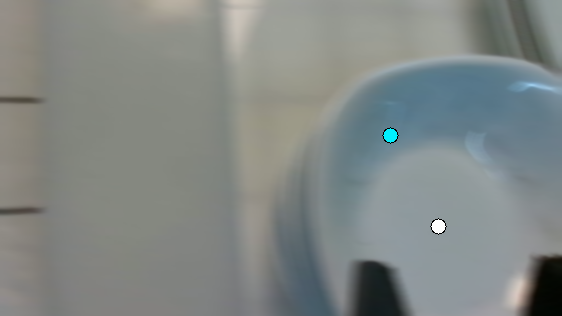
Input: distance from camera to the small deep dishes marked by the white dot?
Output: It's about 19.4 cm away.
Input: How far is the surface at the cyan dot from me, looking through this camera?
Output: About 18.9 cm from the camera.
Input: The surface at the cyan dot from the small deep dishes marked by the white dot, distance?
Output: Approximately 4.1 cm.
